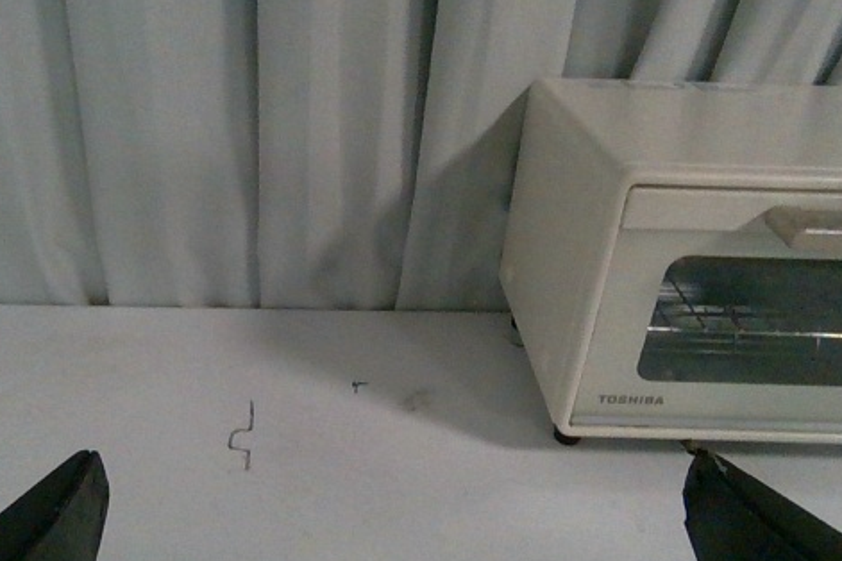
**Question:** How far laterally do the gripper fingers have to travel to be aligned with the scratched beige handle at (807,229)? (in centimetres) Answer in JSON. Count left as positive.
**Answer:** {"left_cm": -23.5}

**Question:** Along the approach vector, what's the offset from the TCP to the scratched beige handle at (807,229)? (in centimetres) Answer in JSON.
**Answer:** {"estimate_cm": 24.4}

